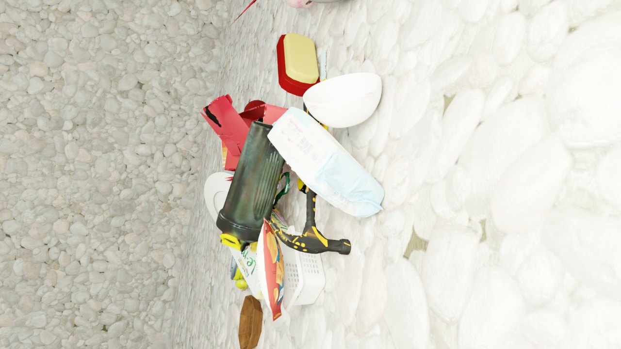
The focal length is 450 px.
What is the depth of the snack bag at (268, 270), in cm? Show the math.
Edge pixels: (265, 218), (274, 321)
True span across the view ~ 15.8 cm
Span in the image = sqrt((274 - 265)**2 + (321 - 218)**2) = 103 px
Distance = focal length * true span / span in the image = 450 * 15.8 / 103 = 69.0 cm
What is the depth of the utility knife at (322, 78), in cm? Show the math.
Edge pixels: (322, 49), (324, 127)
True span across the view ~ 15.1 cm
Span in the image = sqrt((324 - 322)**2 + (127 - 49)**2) = 78 px
Distance = focal length * true span / span in the image = 450 * 15.1 / 78 = 87.1 cm
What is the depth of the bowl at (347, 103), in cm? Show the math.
Edge pixels: (305, 107), (382, 89)
True span across the view ~ 11.5 cm
Span in the image = sqrt((382 - 305)**2 + (107 - 89)**2) = 79 px
Distance = focal length * true span / span in the image = 450 * 11.5 / 79 = 65.5 cm
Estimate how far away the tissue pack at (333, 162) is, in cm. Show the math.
Edge pixels: (278, 118), (373, 215)
True span across the view ~ 18.6 cm
Span in the image = sqrt((373 - 278)**2 + (215 - 118)**2) = 136 px
Distance = focal length * true span / span in the image = 450 * 18.6 / 136 = 61.5 cm
